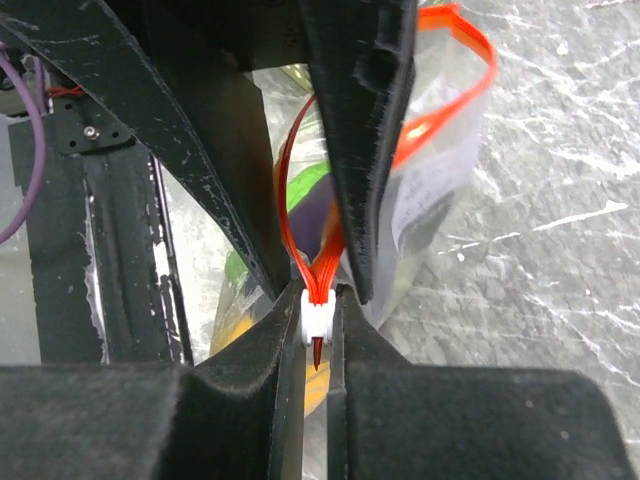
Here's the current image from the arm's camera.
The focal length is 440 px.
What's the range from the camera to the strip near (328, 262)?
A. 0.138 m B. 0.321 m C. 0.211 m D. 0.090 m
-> A
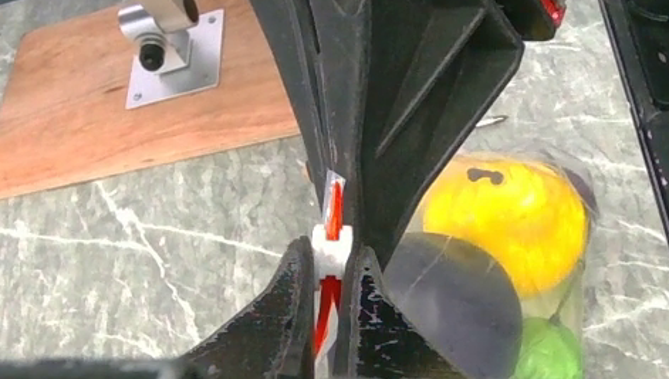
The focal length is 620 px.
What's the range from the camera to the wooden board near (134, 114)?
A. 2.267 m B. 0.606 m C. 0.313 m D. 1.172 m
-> B
